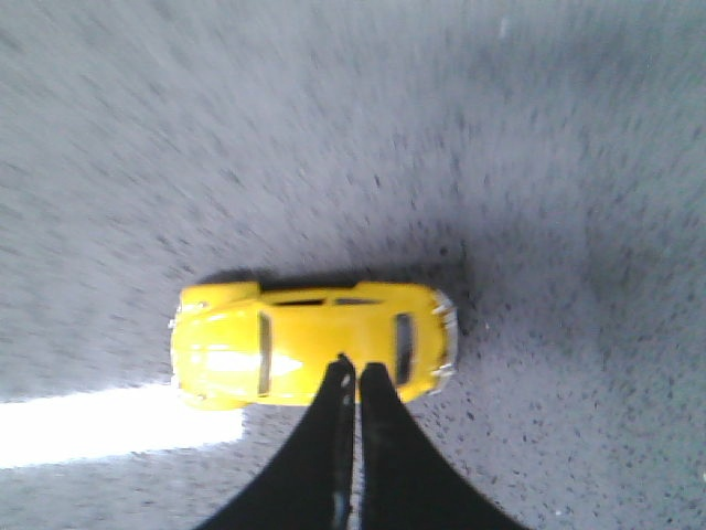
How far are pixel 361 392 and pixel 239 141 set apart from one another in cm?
16.1

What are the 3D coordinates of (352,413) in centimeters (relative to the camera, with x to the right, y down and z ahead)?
(-0.1, 2.8, 9.4)

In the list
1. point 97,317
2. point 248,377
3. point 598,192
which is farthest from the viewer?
point 598,192

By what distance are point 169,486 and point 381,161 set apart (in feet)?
0.531

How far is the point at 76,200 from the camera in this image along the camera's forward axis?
225mm

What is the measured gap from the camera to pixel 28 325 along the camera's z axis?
0.221 meters

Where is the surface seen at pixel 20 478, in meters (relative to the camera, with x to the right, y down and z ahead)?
(-0.136, 0.091, 0.219)

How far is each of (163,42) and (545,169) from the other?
0.572ft

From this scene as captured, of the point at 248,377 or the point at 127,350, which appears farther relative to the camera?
the point at 127,350

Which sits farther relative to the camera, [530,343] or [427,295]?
[530,343]

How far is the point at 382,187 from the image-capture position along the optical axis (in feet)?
0.778

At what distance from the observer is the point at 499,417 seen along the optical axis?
0.236m

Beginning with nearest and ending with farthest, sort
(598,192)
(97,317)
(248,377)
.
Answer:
(248,377) → (97,317) → (598,192)

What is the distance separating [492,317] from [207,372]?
122mm

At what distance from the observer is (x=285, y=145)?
0.234 meters

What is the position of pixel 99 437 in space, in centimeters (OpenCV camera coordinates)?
(-10.5, 7.5, 22.1)

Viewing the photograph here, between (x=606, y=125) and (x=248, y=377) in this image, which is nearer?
(x=248, y=377)

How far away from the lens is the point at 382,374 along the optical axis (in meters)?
0.106

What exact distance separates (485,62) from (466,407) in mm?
153

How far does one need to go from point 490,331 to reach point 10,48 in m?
0.235

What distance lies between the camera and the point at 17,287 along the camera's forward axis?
222 millimetres

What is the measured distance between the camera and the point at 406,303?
201mm

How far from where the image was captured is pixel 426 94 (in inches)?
9.45
